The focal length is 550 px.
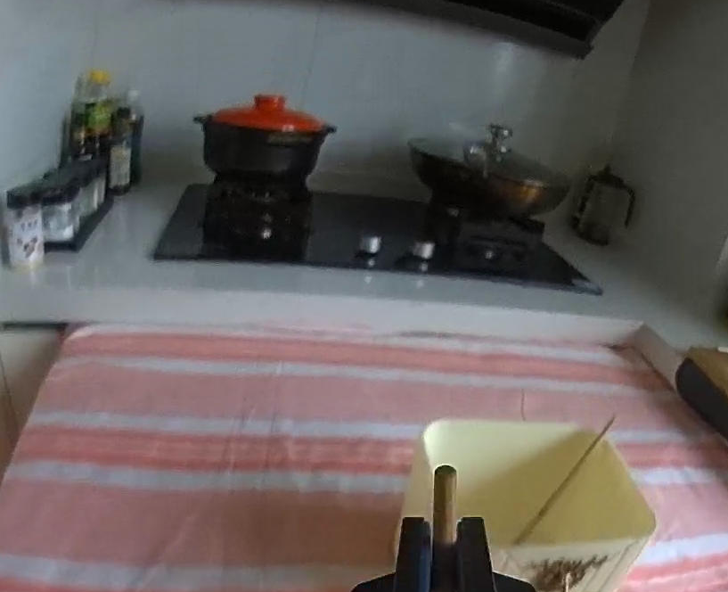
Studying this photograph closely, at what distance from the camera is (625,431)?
0.633 m

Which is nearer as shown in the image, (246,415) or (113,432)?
(113,432)

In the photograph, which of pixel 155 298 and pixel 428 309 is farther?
pixel 428 309

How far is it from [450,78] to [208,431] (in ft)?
3.238

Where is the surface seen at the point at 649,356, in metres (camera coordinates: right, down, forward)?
(0.467, 0.087, 0.817)

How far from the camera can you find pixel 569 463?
16.24 inches

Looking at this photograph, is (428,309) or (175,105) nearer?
(428,309)

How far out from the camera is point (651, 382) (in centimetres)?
77.2

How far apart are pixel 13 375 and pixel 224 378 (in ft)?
1.205

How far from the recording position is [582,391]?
28.06 inches

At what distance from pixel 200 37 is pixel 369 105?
41.1 centimetres

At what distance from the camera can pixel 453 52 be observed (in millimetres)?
1170

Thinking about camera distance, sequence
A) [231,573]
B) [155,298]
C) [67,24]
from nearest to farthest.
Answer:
[231,573] → [155,298] → [67,24]

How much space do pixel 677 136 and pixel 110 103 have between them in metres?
1.196

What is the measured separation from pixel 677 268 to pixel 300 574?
40.28 inches

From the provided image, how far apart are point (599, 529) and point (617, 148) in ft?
3.835

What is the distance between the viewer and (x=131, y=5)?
997mm

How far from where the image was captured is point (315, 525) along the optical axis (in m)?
0.437

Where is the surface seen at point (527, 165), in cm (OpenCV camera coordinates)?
(29.7, -25.2, 98.2)

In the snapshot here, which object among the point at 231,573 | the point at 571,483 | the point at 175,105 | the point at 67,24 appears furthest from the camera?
the point at 175,105

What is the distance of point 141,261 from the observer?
751mm

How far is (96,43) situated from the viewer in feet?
3.317

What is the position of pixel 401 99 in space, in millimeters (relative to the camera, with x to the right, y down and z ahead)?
(74, -451, 1203)
